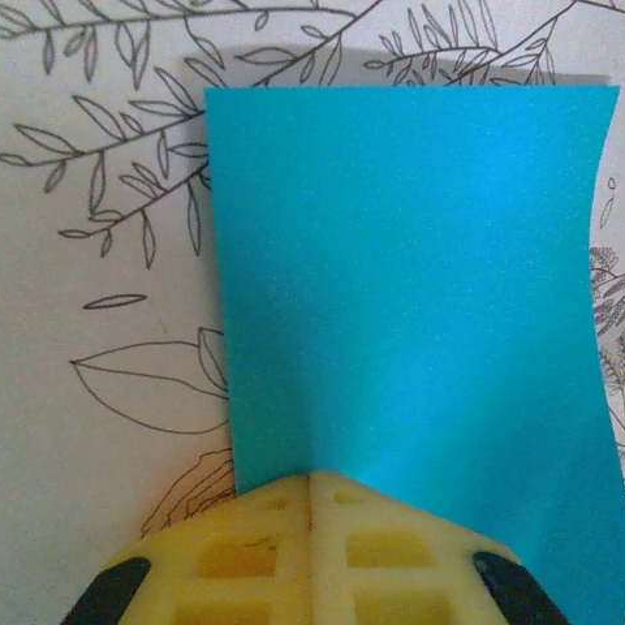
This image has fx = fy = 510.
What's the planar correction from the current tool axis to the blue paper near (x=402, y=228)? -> 0.015 m to the right, 0.048 m up
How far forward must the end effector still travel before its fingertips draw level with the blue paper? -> 0.013 m
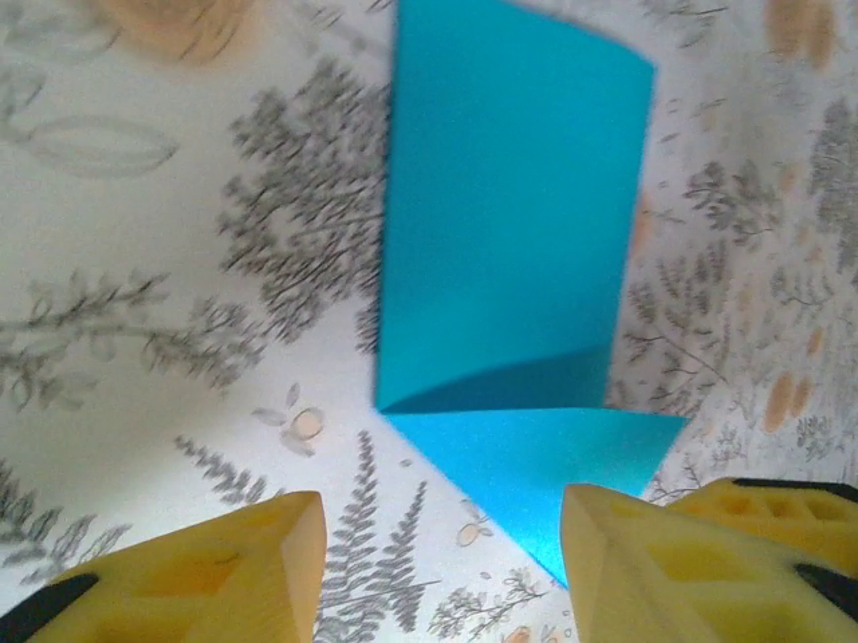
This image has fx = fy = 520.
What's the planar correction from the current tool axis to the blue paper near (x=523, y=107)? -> 0.022 m to the right, 0.063 m up
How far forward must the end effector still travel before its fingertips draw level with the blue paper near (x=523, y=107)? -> 0.083 m
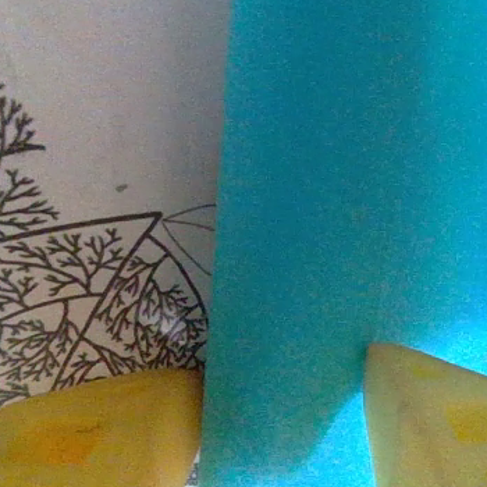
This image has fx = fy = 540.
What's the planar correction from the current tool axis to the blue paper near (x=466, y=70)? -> 0.028 m to the right, 0.051 m up
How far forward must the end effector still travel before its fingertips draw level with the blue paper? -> 0.008 m
